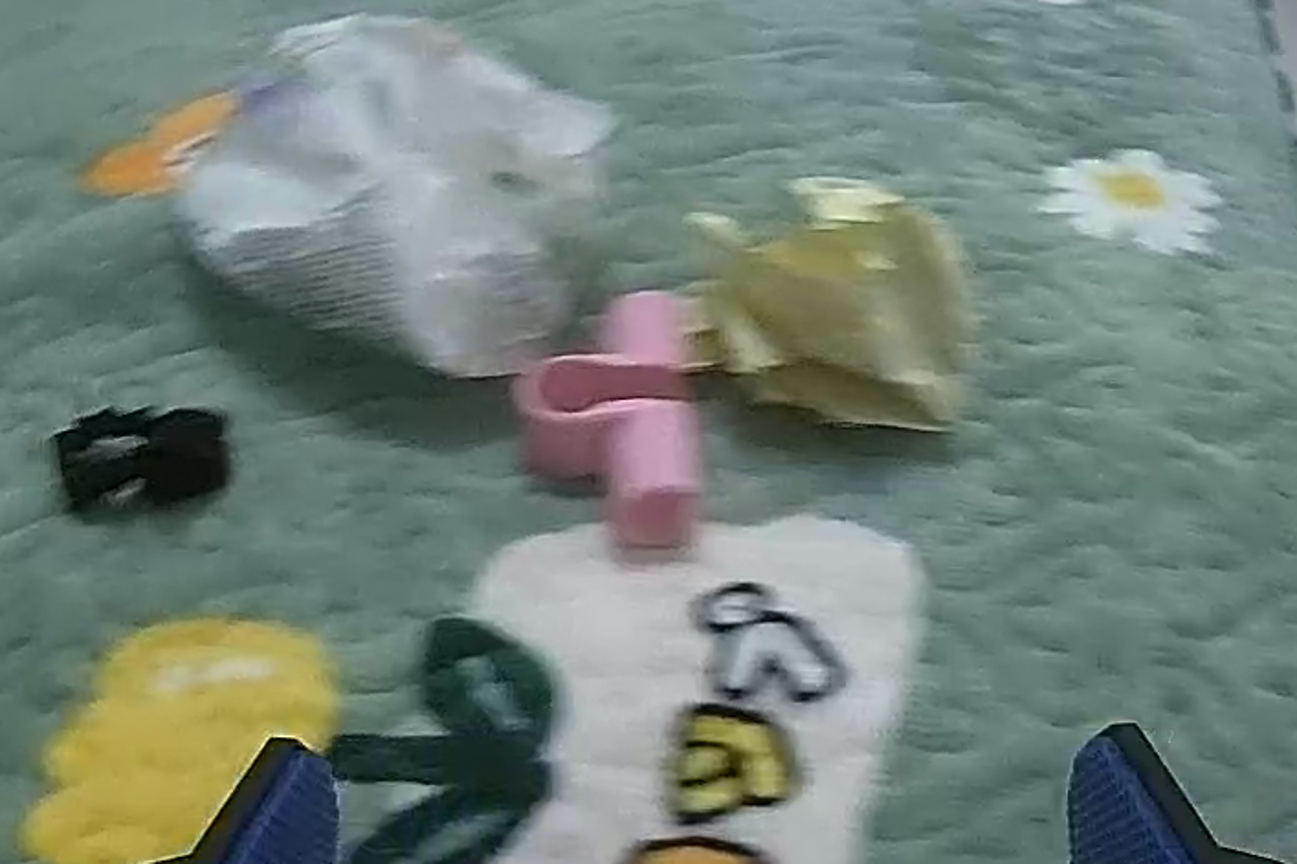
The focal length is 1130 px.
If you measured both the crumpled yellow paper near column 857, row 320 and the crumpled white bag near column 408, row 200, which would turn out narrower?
the crumpled yellow paper

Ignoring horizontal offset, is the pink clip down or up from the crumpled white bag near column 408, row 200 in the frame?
down

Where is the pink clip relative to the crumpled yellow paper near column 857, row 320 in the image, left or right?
left

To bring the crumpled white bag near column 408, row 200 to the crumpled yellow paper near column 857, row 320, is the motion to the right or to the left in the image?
right

